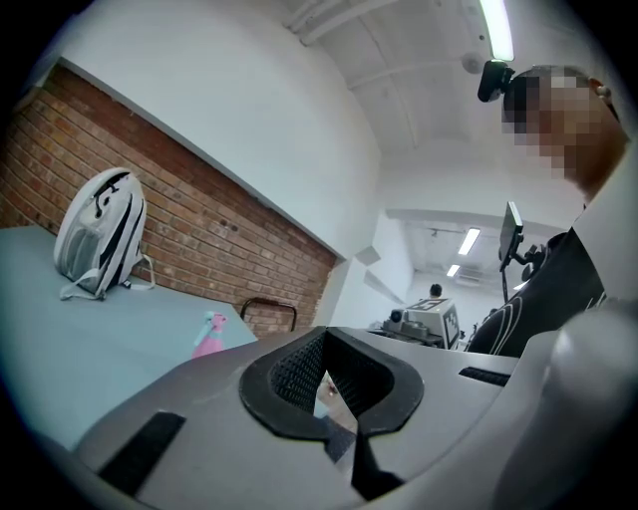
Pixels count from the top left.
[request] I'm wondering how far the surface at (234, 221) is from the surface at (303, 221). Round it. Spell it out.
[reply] Forty-five centimetres
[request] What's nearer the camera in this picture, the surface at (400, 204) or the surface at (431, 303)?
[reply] The surface at (431, 303)
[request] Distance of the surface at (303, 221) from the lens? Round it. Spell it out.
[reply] One hundred four centimetres
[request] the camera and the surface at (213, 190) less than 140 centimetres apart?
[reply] Yes
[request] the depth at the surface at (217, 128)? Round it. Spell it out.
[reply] Fifty-one centimetres
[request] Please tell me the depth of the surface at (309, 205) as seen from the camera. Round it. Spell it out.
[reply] One hundred five centimetres
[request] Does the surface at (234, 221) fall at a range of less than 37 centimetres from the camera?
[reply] No
